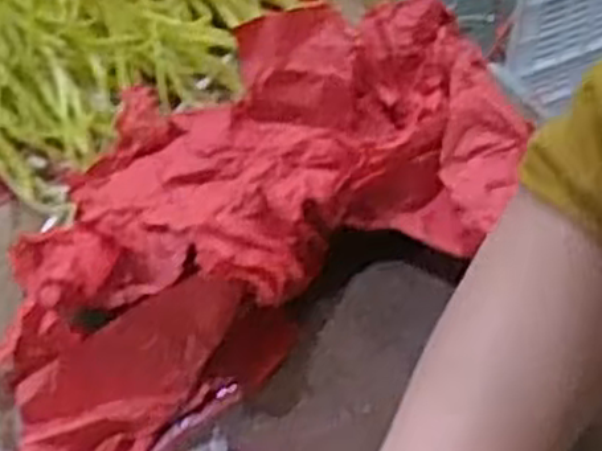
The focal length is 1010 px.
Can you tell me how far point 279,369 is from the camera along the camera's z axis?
1.571 ft

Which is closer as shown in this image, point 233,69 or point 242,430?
point 242,430

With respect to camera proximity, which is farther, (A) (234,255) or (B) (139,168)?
(B) (139,168)

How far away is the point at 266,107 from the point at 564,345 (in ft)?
0.782

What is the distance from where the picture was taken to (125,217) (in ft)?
1.535

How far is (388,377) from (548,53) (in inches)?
40.43

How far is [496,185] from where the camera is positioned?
0.481m

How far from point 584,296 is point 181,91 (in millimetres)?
296

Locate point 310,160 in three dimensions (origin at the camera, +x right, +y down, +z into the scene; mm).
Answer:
(5, -33, 510)

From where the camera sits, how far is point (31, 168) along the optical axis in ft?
1.811

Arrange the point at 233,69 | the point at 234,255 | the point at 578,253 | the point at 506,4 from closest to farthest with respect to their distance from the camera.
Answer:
the point at 578,253 → the point at 234,255 → the point at 233,69 → the point at 506,4

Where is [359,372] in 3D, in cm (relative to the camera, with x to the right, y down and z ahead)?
(2.7, 6.9, 47.5)

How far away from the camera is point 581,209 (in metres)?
0.357

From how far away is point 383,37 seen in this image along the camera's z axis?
1.846ft

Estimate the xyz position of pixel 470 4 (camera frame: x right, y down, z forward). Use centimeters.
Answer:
(30.9, -40.3, 182.9)

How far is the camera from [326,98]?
0.535 m

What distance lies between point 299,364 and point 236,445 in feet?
0.161

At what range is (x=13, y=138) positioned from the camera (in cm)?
54.8

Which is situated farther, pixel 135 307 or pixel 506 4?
pixel 506 4

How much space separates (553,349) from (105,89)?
32.1 cm

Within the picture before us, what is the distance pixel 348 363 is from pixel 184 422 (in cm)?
8.1

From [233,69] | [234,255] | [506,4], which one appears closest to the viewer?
[234,255]

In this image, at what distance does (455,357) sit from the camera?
36.1 cm
